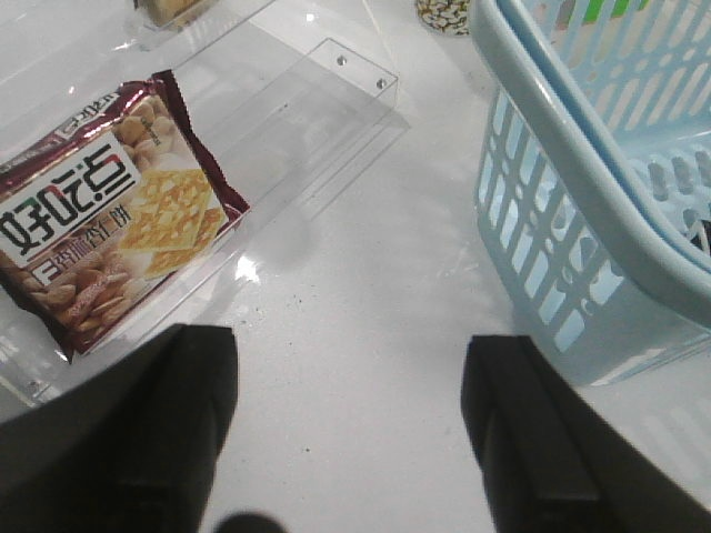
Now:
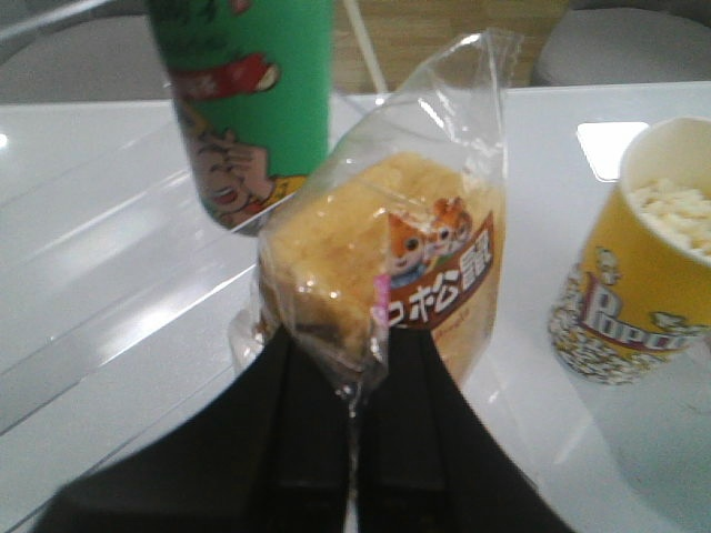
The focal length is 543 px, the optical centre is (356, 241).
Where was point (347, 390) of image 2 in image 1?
out of view
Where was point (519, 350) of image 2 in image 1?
[389, 26]
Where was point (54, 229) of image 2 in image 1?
out of view
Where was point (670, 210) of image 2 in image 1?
out of view
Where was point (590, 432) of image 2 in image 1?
[444, 68]
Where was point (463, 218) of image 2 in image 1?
out of view
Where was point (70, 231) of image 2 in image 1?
out of view
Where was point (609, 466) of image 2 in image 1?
[457, 85]
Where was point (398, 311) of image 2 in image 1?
out of view
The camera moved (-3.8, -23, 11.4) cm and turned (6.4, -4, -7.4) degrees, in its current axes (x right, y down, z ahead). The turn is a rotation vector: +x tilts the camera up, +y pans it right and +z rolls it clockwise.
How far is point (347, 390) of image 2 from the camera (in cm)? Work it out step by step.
In image 1: out of view, so can't triangulate
Depth ≈ 9.8 cm
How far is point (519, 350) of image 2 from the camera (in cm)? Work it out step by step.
In image 1: (389, 26)
Lens distortion: small
Without the rotation = (389, 26) rotated by (-6.4, 4, 7.4) degrees = (448, 100)
Shift in y = 100 − 350 = -250 px
Pixels from centre = 100 − 241 = -141 px
Depth = (focal length × move down − pixels from centre × move ahead) / shift = (543 × (-23) − (-141) × 11.4) / (-250) = (-12489 − (-1607.4)) / (-250) = -10881.6 / (-250) = 43.5 cm
